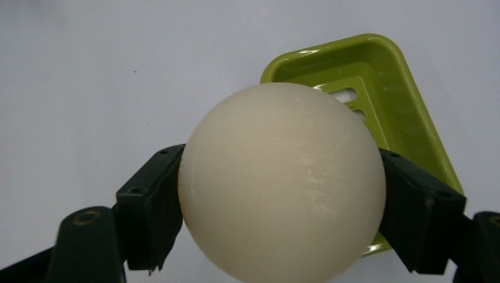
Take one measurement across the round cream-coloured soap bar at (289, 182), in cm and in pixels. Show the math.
Real span ≈ 6.2 cm
Edges: (179, 182), (383, 182)
Span in the image = 383 − 179 = 204 px
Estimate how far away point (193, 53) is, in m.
0.208
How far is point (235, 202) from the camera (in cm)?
7.2
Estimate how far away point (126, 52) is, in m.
0.211
